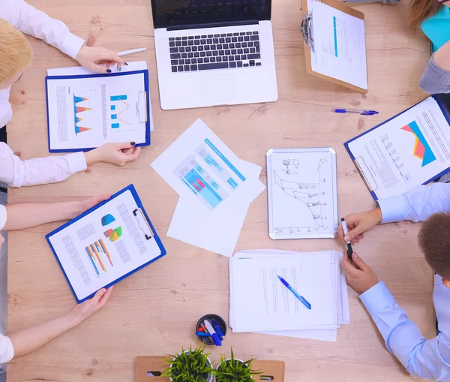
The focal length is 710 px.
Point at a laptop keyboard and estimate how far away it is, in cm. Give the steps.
Location: (214, 51)
Edge pixels: (170, 55), (260, 49)
Size in pixels = sqrt((260 - 170)^2 + (55 - 49)^2) = 90 px
Real size ≈ 27.5 cm
Distance = focal length * real size / size in pixels = 710 * 27.5 / 90 = 216.9 cm
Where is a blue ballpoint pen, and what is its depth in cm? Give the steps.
Location: (355, 111)
Edge pixels: (331, 109), (377, 113)
Size in pixels = sqrt((377 - 331)^2 + (113 - 109)^2) = 46 px
Real size ≈ 14.0 cm
Distance = focal length * real size / size in pixels = 710 * 14.0 / 46 = 216.1 cm
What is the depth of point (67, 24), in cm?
217.7
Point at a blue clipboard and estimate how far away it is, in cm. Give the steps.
Location: (88, 212)
Edge pixels: (60, 267), (147, 216)
Size in pixels = sqrt((147 - 60)^2 + (267 - 216)^2) = 101 px
Real size ≈ 30.0 cm
Distance = focal length * real size / size in pixels = 710 * 30.0 / 101 = 210.9 cm
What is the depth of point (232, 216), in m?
2.106
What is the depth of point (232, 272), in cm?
207.7
